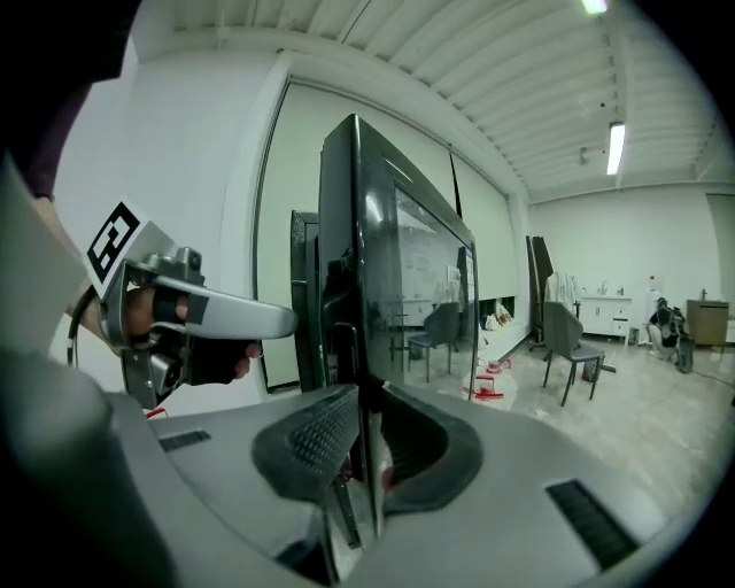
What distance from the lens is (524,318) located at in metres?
2.421

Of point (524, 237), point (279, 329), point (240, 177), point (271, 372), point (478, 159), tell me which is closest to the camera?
point (279, 329)

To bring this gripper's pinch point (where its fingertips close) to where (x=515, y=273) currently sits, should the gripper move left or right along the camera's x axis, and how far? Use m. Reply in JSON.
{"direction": "right", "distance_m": 2.543}

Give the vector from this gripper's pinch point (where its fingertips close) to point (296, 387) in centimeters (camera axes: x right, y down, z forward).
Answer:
(-39.7, 45.6, 73.7)

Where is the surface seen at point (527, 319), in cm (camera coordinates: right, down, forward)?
(271.0, 43.2, 237.6)

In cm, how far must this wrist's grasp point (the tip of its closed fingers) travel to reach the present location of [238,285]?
70.7

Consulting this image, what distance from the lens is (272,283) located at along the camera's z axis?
2.617ft

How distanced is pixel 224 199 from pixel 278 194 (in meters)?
0.305

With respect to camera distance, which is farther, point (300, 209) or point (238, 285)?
point (300, 209)

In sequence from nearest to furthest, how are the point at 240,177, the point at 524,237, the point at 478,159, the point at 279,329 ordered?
the point at 279,329 → the point at 240,177 → the point at 478,159 → the point at 524,237

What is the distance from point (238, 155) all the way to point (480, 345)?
2081mm

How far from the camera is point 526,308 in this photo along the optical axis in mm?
2397

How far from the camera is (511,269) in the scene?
2.416 metres

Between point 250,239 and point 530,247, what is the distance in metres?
3.705

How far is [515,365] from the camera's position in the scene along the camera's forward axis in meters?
1.686

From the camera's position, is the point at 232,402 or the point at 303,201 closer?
the point at 232,402

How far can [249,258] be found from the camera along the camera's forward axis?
0.693 m

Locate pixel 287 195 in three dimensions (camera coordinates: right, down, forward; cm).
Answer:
(-44.8, -53.6, 81.1)

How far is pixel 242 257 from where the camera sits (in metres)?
0.584

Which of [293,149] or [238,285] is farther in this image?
[293,149]

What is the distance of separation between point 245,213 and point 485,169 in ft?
9.568

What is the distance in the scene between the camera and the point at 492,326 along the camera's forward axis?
6.339ft

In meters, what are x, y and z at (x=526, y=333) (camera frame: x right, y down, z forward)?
(2.700, 0.673, 2.371)

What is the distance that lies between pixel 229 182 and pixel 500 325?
9.674ft

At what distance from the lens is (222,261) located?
21.78 inches

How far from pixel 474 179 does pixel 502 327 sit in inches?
80.13

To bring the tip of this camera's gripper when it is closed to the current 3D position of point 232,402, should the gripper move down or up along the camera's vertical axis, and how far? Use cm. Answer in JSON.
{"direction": "down", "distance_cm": 42.3}
